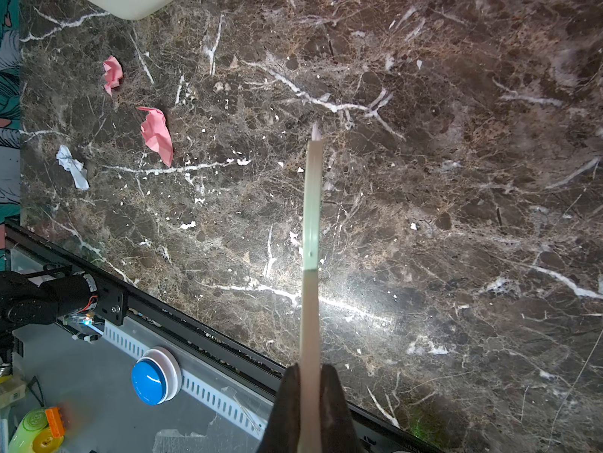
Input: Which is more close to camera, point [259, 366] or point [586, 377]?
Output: Point [586, 377] is nearer.
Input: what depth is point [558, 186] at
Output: Maybe 23.1 cm.
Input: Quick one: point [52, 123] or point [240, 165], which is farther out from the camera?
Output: Point [52, 123], it's more distant.
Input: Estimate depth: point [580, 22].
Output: 21.9 cm, roughly.
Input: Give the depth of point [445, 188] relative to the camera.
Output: The camera is 26.5 cm from point [445, 188].
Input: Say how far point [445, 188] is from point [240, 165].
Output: The distance is about 25.8 cm.
